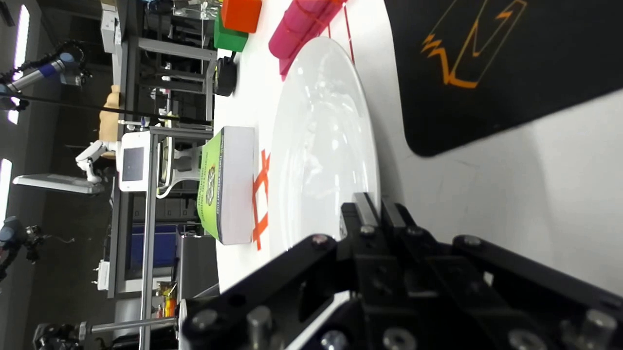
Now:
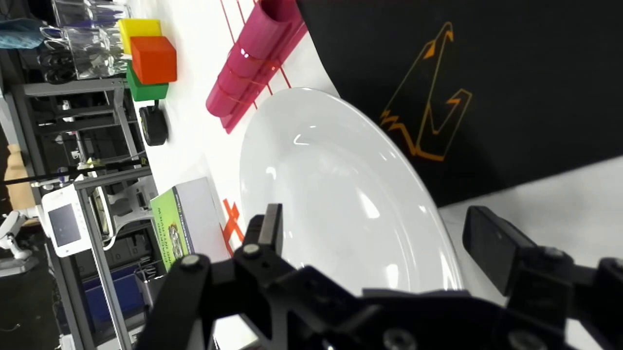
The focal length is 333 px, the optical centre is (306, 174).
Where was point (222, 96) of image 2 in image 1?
[285, 33]
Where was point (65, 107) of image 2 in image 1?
[167, 68]
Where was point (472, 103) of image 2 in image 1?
[524, 14]
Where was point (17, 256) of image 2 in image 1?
[89, 179]
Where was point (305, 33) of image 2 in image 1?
out of view
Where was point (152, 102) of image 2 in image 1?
[229, 53]
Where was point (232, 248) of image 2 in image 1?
[257, 200]
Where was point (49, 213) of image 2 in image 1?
[125, 150]
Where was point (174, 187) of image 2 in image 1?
[223, 128]
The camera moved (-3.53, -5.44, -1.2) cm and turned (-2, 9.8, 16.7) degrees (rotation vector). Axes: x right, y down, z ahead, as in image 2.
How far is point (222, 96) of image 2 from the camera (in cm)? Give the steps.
Match in image 1: (285, 33)
Lens distortion: small
With the camera's turn undone = (285, 33) rotated by (2, -9.8, -16.7) degrees = (183, 35)
Shift in y = 35 - 96 = -61 px
Pixels from centre = 35 - 174 = -139 px
Depth = (focal length × move down - pixels from centre × move ahead) / shift = (333 × (-5.44) - (-139) × (-1.2)) / (-61) = (-1811.52 - 166.8) / (-61) = -1978.32 / (-61) = 32.4 cm
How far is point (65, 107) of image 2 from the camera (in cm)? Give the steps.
Match in image 1: (167, 68)
Lens distortion: small
With the camera's turn undone = (167, 68) rotated by (2, -9.8, -16.7) degrees = (63, 102)
Shift in y = 102 - 107 = -5 px, too small to triangulate
Estimated depth ≈ 383.9 cm
